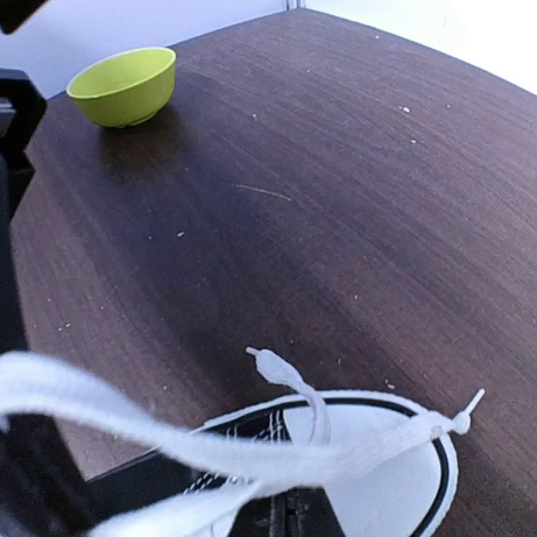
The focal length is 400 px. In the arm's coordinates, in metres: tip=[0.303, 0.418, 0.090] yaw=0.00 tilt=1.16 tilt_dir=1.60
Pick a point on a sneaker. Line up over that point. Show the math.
Sneaker: pixel (350, 487)
Where the gripper would land: (297, 501)
Error right in the image ≈ 0.019 m
Error up in the image ≈ -0.001 m
Image right, in the arm's axes = (cos(yaw), sin(yaw)) = (cos(0.00), sin(0.00)) = (1.000, 0.000)
Image up, in the arm's axes = (-sin(yaw), cos(yaw)) = (0.000, 1.000)
Move = error right × image right + error up × image up = 0.019 × (1.000, 0.000) + (-0.001) × (0.000, 1.000) = (0.019, -0.001) m
Goal = tip + move = (0.303, 0.418) + (0.019, -0.001) = (0.322, 0.417) m
Distance to move = √(0.019² + (-0.001)²) = 0.019 m
Already lined up (within 0.02 m)? 0.019 < 0.02, so yes
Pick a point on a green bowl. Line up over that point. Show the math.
Green bowl: pixel (129, 73)
Where the gripper would land: (297, 501)
Error right in the image ≈ -0.167 m
Error up in the image ≈ 0.383 m
Image right, in the arm's axes = (cos(yaw), sin(yaw)) = (cos(0.00), sin(0.00)) = (1.000, 0.000)
Image up, in the arm's axes = (-sin(yaw), cos(yaw)) = (0.000, 1.000)
Move = error right × image right + error up × image up = -0.167 × (1.000, 0.000) + 0.383 × (0.000, 1.000) = (-0.167, 0.383) m
Goal = tip + move = (0.303, 0.418) + (-0.167, 0.383) = (0.136, 0.801) m
Distance to move = √((-0.167)² + 0.383²) = 0.418 m
Already lined up (within 0.02 m)? 0.418 ≥ 0.02, so no
